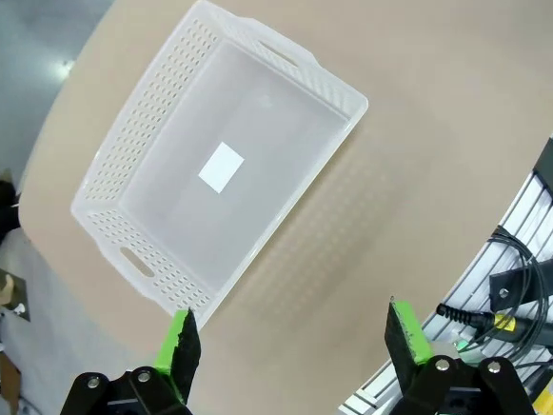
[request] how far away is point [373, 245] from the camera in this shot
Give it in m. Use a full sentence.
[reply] From the viewpoint of this photo, point [373, 245] is 0.365 metres away.
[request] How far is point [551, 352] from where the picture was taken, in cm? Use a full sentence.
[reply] Looking through the camera, point [551, 352] is about 41.1 centimetres away.
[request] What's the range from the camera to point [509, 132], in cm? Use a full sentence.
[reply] Point [509, 132] has a depth from the camera of 32.1 centimetres.
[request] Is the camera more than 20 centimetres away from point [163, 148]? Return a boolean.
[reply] True
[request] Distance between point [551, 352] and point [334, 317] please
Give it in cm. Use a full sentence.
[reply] The segment joining point [551, 352] and point [334, 317] has a length of 41.8 centimetres.
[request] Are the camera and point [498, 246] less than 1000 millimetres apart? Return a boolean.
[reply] True
